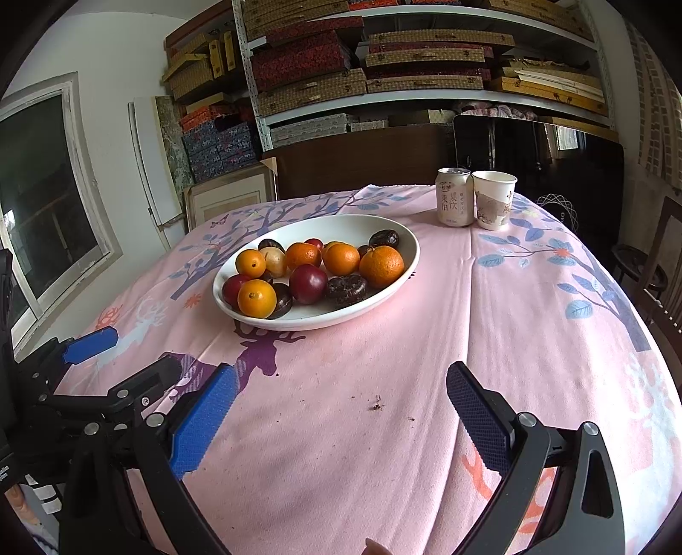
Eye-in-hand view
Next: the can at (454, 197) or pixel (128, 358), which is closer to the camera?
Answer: pixel (128, 358)
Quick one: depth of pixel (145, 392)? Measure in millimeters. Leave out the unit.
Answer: 100
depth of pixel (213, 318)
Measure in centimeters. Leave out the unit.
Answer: 29.9
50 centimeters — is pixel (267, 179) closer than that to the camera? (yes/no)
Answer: No
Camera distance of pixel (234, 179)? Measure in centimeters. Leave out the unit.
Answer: 122.7
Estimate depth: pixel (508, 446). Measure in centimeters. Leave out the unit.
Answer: 5.9
